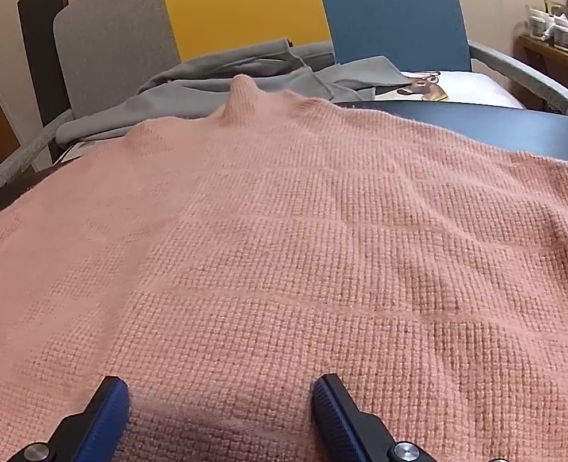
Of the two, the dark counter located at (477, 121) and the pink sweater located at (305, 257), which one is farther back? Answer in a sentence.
Comparing how far the dark counter located at (477, 121) and the pink sweater located at (305, 257) are from the camera, the farther is the dark counter.
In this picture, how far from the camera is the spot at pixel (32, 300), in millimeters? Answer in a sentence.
The estimated depth of the spot at pixel (32, 300) from the camera is 174 mm.
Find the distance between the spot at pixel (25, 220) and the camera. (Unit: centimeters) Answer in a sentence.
The spot at pixel (25, 220) is at a depth of 26.5 cm.
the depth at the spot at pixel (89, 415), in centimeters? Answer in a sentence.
In this image, the depth of the spot at pixel (89, 415) is roughly 7.8 cm.
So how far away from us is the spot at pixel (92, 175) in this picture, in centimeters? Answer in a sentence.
The spot at pixel (92, 175) is at a depth of 30.0 cm.
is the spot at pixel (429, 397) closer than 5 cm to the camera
No
